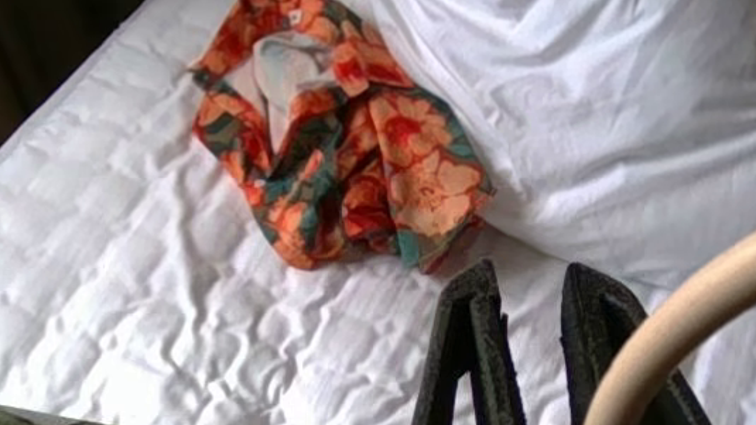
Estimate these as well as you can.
1. Is the orange-and-dark-green garment at (335, 154) small enough across to fit a 10 centimeters opening?
nope
2. Estimate how far from the lens the orange-and-dark-green garment at (335, 154) is. Tell me briefly.
About 95.0 centimeters from the camera.
3. what is distance of the bulky duvet at (688, 30) to the camera
Tell me briefly.
I'd estimate 86.0 centimeters.
